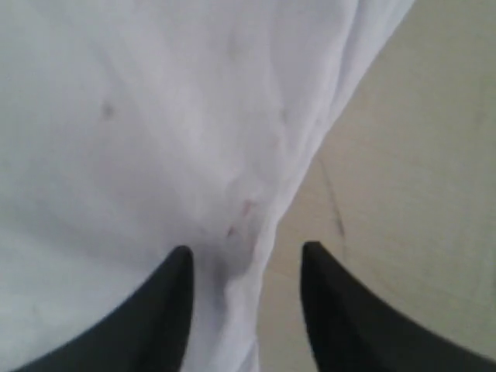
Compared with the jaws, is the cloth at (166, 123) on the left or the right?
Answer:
Left
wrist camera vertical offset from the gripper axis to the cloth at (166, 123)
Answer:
Up by 43 mm
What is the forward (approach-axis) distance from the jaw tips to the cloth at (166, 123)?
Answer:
28 mm
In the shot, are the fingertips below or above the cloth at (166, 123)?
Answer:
Below
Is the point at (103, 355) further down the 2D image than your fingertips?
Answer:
Yes
